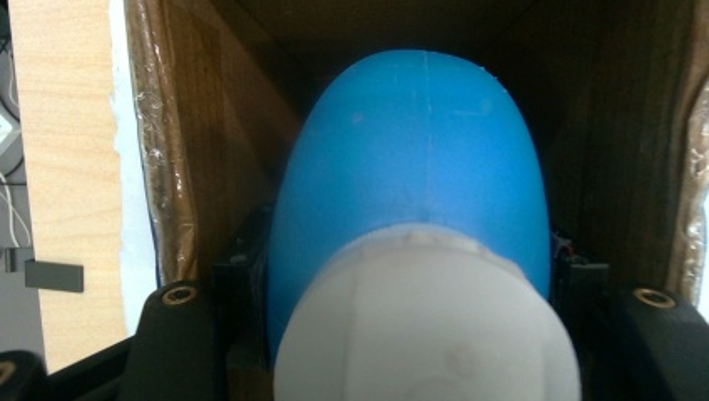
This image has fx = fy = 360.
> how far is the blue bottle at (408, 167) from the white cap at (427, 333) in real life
Approximately 3.0 cm
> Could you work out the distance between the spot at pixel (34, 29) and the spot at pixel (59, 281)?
Approximately 18.1 cm
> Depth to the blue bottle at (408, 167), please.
Approximately 6.6 cm
